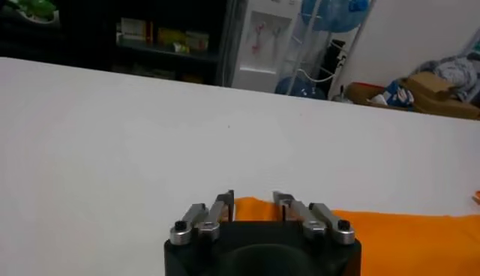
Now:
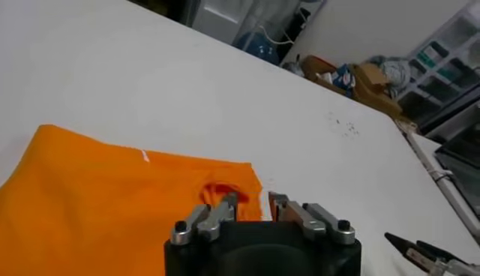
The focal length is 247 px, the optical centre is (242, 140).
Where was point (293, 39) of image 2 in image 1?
[333, 71]
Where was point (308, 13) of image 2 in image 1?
[343, 43]
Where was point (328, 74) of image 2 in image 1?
[380, 96]
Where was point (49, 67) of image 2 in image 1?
[157, 225]
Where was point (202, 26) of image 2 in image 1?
[239, 84]
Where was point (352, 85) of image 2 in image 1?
[411, 100]
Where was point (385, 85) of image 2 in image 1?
[449, 90]
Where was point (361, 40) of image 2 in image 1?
[402, 52]
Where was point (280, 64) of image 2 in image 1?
[328, 100]
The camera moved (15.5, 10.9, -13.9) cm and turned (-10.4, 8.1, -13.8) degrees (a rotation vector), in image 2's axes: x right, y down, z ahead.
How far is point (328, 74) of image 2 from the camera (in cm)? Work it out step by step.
Same point in image 1: (380, 96)
Lens distortion: small
Corrected for the turn = (380, 96) rotated by (10.4, -8.1, 13.8) degrees = (353, 83)
Disparity in x = 353 − 328 = 25 px
Pixels from centre = 353 − 242 = 111 px
Depth = (focal length × move right − pixels from centre × move ahead) / disparity = (247 × 15.5 − 111 × (-13.9)) / 25 = (3828.5 − (-1542.9)) / 25 = 5371.4 / 25 = 214.9 cm
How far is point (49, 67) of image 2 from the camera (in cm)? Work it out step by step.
Same point in image 1: (157, 225)
Lens distortion: small
Corrected for the turn = (157, 225) rotated by (10.4, -8.1, 13.8) degrees = (107, 154)
Disparity in y = 154 − 67 = 87 px
Pixels from centre = 154 − 140 = 14 px
Depth = (focal length × move down − pixels from centre × move ahead) / disparity = (247 × 10.9 − 14 × (-13.9)) / 87 = (2692.3 − (-194.6)) / 87 = 2886.9 / 87 = 33.2 cm
